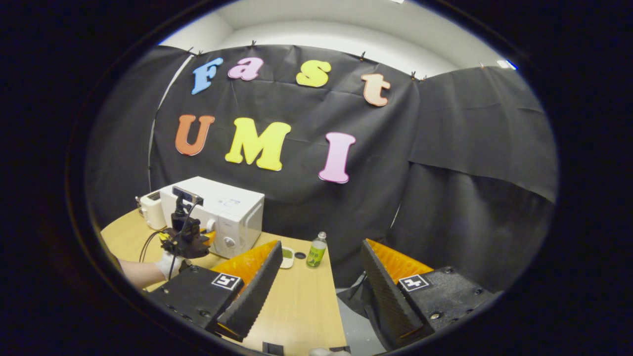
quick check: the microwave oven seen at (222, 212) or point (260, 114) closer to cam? microwave oven seen at (222, 212)
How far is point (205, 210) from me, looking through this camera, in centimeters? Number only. 44.6
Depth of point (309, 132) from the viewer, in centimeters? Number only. 84.2
